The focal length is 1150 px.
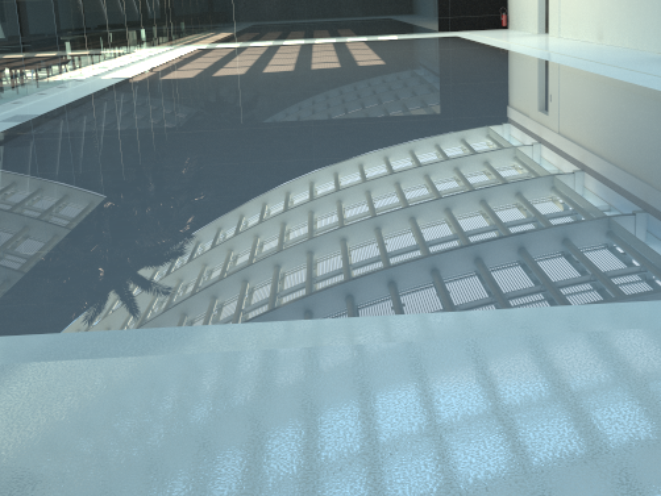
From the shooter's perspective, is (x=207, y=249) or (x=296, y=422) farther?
(x=207, y=249)

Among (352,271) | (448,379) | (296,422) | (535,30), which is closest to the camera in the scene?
(296,422)

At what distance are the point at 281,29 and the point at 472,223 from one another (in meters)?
34.3

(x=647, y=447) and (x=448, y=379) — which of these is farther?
(x=448, y=379)

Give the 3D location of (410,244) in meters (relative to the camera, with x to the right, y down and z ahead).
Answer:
(0.47, -0.02, 6.85)

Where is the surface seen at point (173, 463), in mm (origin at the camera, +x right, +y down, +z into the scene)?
(-494, 678, 3571)

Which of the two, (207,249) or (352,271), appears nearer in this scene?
(352,271)

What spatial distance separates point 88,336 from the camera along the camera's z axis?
5219mm

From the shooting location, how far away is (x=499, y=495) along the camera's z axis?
320 cm

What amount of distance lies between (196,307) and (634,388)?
7.84ft

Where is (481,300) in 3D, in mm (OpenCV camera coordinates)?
(723, 255, 5486)

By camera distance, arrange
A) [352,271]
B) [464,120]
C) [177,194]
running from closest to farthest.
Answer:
[352,271] < [177,194] < [464,120]

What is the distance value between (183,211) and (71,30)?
1696cm

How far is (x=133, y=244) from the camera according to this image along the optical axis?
728 cm

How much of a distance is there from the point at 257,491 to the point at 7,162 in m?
8.99

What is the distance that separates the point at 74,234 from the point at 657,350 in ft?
14.5

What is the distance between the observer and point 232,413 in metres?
3.99

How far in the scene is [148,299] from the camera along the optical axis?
231 inches

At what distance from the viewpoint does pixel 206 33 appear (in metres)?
40.8

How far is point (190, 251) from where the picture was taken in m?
6.95

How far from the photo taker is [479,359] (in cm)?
444

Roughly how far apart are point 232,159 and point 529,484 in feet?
26.3

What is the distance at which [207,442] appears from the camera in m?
3.73
